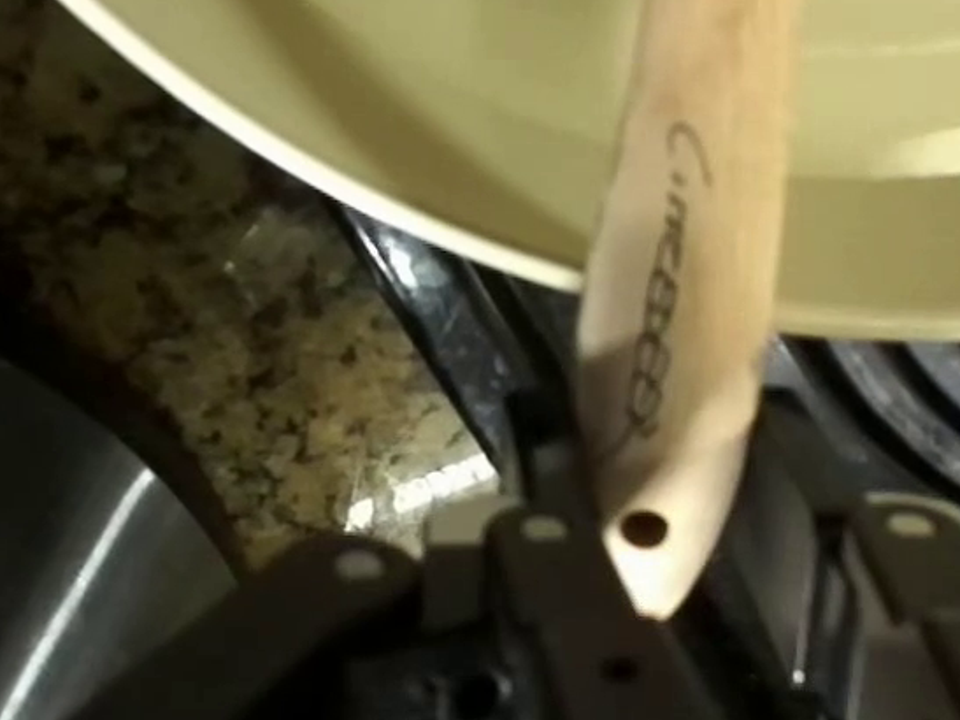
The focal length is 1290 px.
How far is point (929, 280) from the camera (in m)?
0.169
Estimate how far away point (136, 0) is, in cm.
15.8
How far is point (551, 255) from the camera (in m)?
0.166
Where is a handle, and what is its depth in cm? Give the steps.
Location: (681, 264)
Endpoints: (619, 157), (783, 173)
Size in pixels = sqrt((783 - 619)^2 + (173 - 157)^2) = 165 px
Real size ≈ 1.9 cm
Depth = focal length * real size / size in pixels = 1290 * 1.9 / 165 = 14.9 cm
